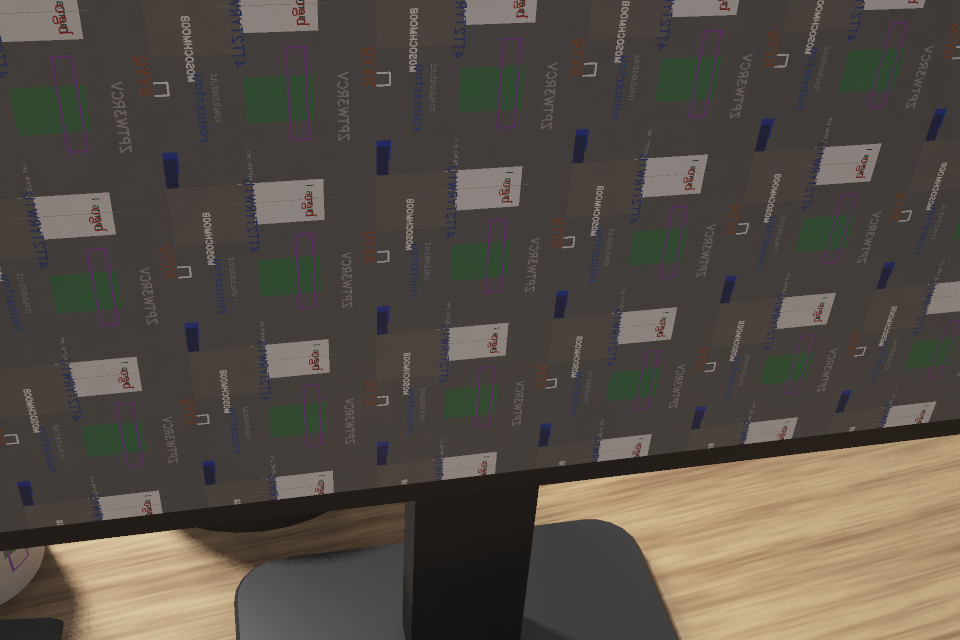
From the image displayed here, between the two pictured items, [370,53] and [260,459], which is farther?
[260,459]

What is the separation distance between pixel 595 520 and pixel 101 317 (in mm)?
340

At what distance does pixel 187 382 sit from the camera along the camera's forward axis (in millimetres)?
412

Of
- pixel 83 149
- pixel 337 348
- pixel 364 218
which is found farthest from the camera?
pixel 337 348

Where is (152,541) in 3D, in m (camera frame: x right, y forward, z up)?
(-0.179, 0.626, -0.121)

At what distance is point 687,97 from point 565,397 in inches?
5.26

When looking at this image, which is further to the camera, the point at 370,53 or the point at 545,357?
the point at 545,357

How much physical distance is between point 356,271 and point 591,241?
85 mm

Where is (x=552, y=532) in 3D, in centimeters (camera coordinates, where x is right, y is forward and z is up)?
(4.0, 63.4, -11.8)

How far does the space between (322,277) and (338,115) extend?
6.2 cm

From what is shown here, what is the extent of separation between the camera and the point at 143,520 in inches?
17.69

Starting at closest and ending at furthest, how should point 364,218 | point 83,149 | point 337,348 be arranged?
point 83,149, point 364,218, point 337,348

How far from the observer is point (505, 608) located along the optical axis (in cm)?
55.0

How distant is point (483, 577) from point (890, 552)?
0.852 ft

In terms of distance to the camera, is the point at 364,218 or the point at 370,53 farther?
the point at 364,218

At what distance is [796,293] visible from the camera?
1.475 ft

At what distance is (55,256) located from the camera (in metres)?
0.37

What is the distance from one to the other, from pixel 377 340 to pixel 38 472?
0.442 ft

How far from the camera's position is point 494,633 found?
56.0 centimetres

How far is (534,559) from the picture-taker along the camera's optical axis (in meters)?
0.62

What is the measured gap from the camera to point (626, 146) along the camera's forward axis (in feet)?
1.28

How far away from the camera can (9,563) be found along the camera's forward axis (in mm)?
573

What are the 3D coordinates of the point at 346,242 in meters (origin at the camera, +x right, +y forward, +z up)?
(-0.045, 0.389, 0.026)
